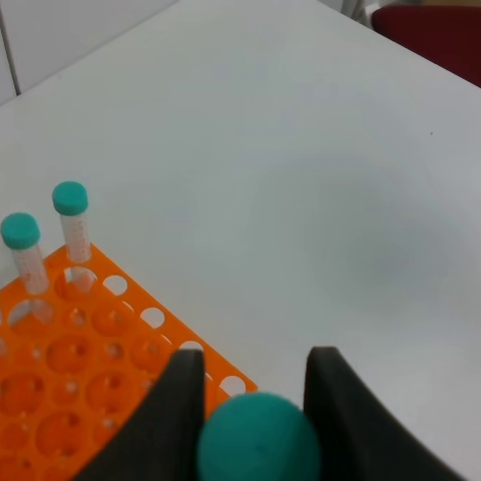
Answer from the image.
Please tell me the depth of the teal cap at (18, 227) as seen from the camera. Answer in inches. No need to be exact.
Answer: 14 inches
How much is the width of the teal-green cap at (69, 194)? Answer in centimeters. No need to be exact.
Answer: 2 centimeters
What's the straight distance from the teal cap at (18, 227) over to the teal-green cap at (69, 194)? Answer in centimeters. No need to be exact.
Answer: 3 centimeters
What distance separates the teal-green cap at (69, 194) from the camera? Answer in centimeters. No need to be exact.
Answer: 36 centimeters
